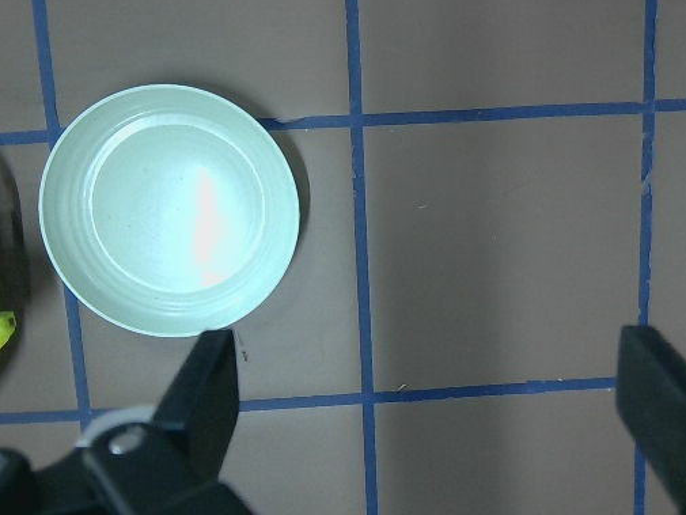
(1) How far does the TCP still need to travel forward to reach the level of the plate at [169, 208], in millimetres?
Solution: 339
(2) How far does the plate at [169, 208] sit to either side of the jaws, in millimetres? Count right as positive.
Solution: -187
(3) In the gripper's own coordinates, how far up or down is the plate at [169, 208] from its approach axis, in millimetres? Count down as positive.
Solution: 50
